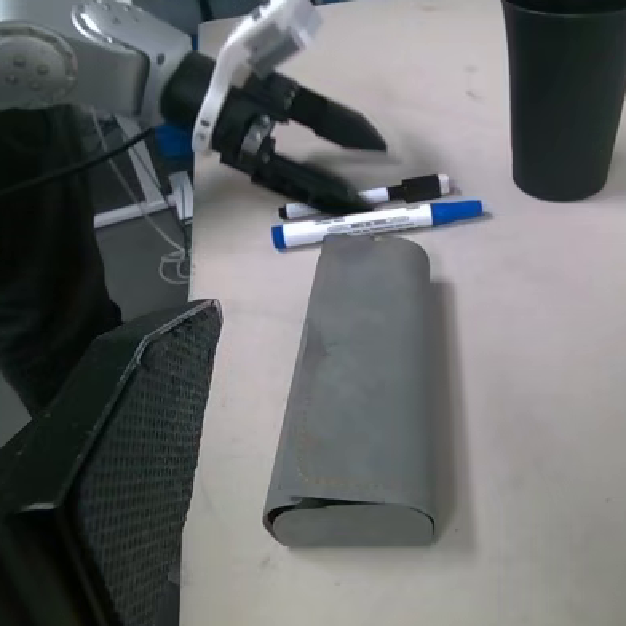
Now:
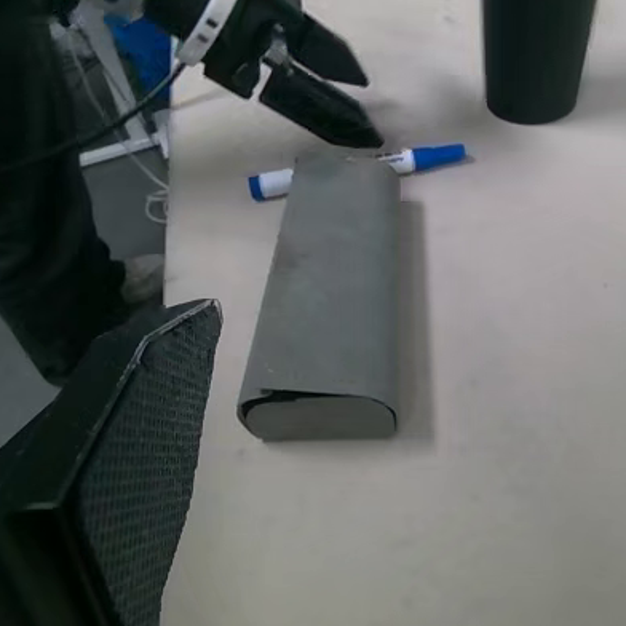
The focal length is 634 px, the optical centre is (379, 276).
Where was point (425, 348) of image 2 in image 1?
[461, 444]
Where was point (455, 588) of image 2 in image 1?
out of view
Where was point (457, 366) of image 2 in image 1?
[497, 464]
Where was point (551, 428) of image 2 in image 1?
[603, 538]
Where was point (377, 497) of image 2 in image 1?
[415, 616]
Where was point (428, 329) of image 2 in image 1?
[464, 422]
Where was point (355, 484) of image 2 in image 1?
[390, 600]
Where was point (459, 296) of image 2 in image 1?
[495, 385]
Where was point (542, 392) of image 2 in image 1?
[590, 495]
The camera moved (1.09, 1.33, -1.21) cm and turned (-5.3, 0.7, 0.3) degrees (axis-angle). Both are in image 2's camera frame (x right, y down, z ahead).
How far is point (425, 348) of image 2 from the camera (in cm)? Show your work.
Match in image 1: (461, 444)
Lens distortion: small
With the camera's turn undone = (461, 444) rotated by (5.3, -0.7, -0.3) degrees = (452, 382)
Disparity in y = 382 − 348 = 34 px
Pixels from centre = 382 − 276 = 106 px
Depth = (focal length × move down − pixels from centre × move ahead) ÷ disparity = (634 × 1.33 − 106 × (-1.21)) ÷ 34 = (843.22 − (-128.26)) ÷ 34 = 971.48 ÷ 34 = 28.6 cm
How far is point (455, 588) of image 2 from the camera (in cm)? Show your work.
Match in image 1: out of view, so can't triangulate
Depth by eye ≈ 20.9 cm
